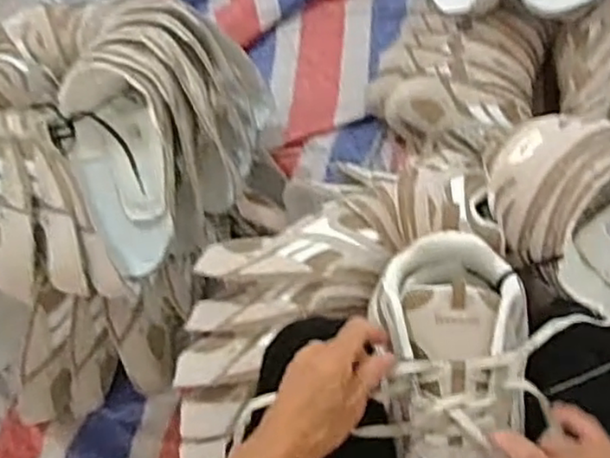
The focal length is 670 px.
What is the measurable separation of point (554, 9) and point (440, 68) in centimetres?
17.6

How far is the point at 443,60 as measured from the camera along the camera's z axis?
96.1cm

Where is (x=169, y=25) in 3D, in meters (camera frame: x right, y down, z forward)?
(-0.162, -0.251, 0.868)

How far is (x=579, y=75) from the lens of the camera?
2.928ft

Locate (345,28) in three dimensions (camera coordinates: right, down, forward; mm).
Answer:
(76, -350, 1179)

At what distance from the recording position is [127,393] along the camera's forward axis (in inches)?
35.56

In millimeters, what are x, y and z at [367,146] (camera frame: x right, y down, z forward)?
(101, -128, 1043)

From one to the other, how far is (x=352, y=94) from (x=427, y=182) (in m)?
0.50

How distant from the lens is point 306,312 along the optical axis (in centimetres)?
65.4

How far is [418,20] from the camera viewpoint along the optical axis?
1.06 m

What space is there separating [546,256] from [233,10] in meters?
0.80

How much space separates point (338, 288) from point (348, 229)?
0.07 metres

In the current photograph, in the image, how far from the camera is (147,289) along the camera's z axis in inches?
34.18

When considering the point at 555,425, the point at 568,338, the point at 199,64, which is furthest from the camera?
the point at 199,64

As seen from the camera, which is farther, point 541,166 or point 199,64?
point 199,64

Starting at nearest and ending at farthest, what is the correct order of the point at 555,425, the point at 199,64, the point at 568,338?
the point at 555,425
the point at 568,338
the point at 199,64

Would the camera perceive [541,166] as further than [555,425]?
Yes

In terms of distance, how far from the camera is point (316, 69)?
114.7 centimetres

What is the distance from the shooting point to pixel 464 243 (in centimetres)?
54.9

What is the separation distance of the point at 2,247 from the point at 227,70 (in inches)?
13.91

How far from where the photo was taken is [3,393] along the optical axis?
930 millimetres

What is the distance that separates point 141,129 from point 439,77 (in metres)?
0.40
